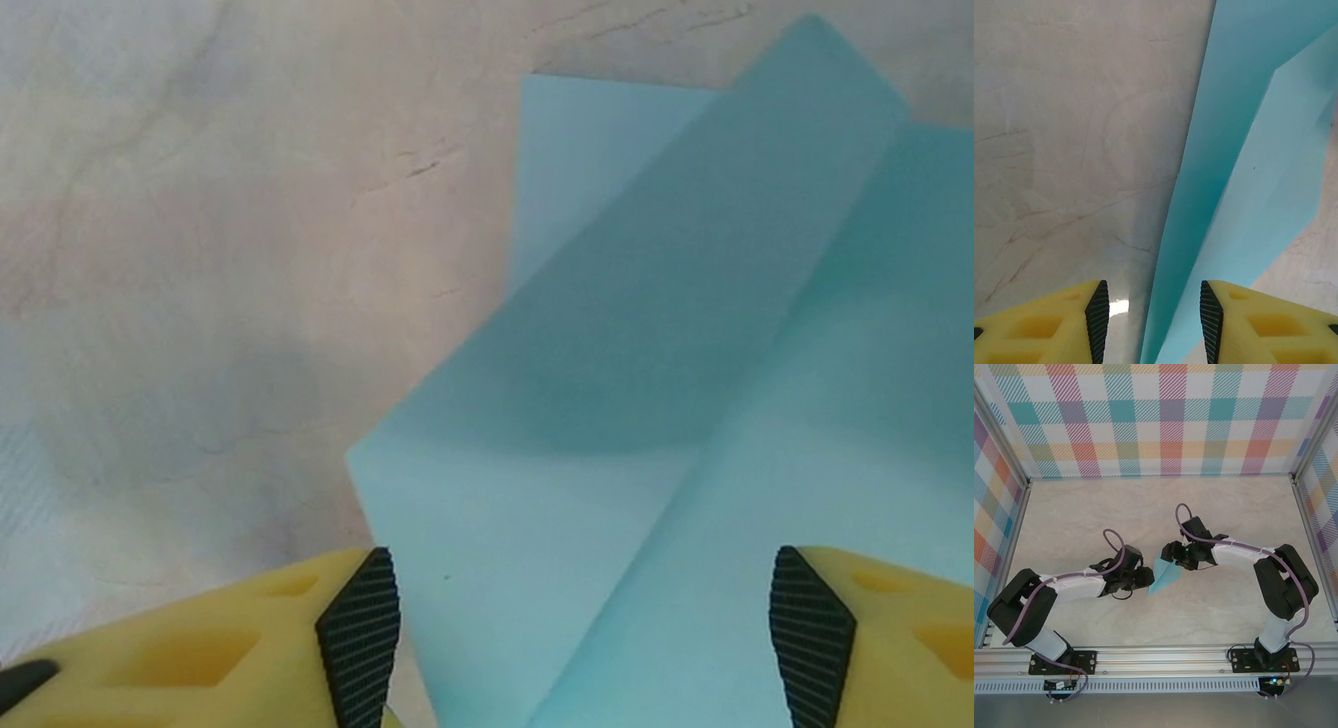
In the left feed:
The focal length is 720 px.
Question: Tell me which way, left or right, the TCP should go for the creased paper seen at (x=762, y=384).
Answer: right

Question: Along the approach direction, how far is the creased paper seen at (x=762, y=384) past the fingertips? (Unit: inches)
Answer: 1.3 inches

